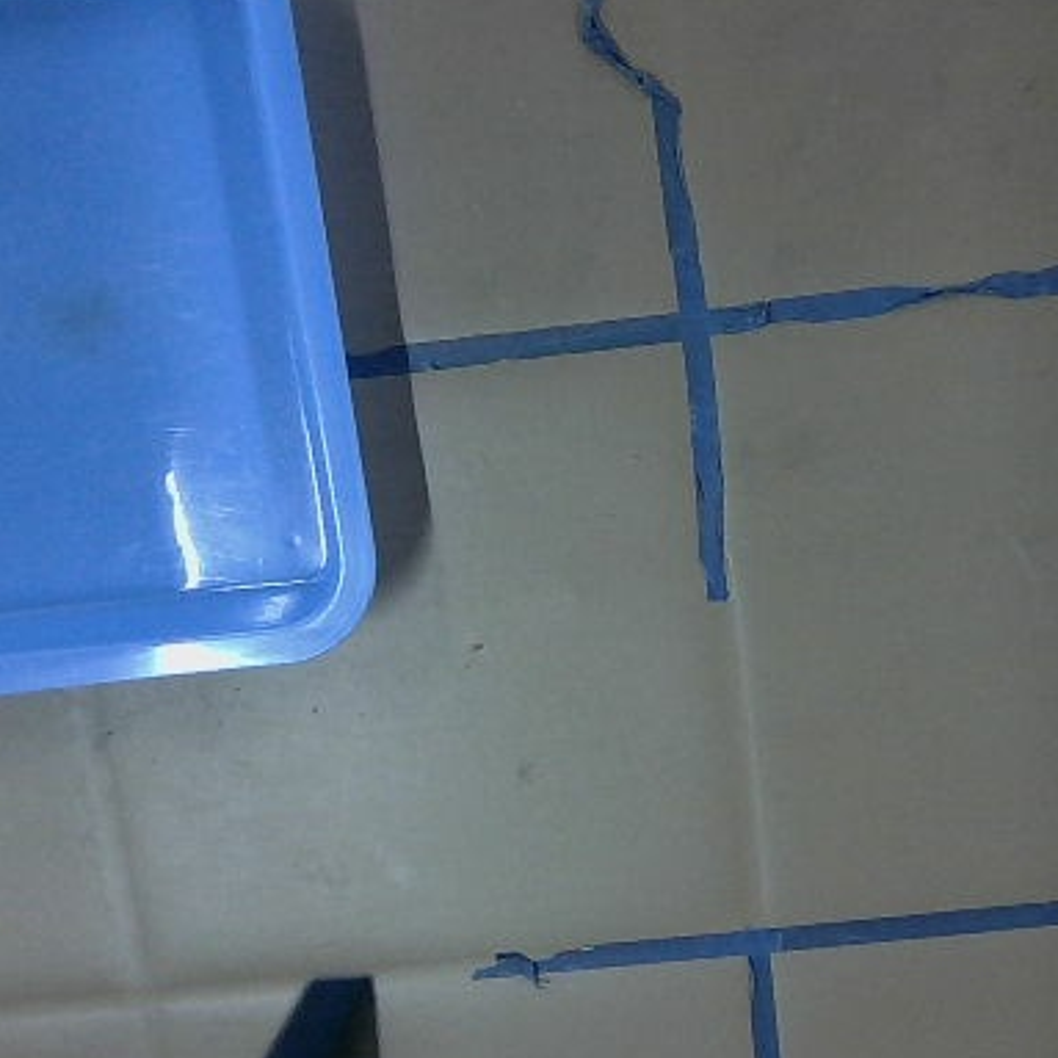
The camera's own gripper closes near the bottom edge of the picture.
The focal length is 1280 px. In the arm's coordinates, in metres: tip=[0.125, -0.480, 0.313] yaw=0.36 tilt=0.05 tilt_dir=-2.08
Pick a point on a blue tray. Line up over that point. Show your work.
Blue tray: pixel (67, 459)
Where the gripper would land: (731, 588)
Error right in the image ~ -0.242 m
Error up in the image ~ 0.053 m
Image right, in the arm's axes = (cos(yaw), sin(yaw)) = (cos(0.36), sin(0.36)) = (0.936, 0.352)
Image up, in the arm's axes = (-sin(yaw), cos(yaw)) = (-0.352, 0.936)
Move = error right * image right + error up * image up = -0.242 * (0.936, 0.352) + 0.053 * (-0.352, 0.936) = (-0.245, -0.036) m
New position = tip + move = (0.125, -0.480) + (-0.245, -0.036) = (-0.120, -0.516) m
Length of the move = sqrt((-0.245)**2 + (-0.036)**2) = 0.248 m
Lined up before the move (within 0.02 m)? 0.248 >= 0.02, so no
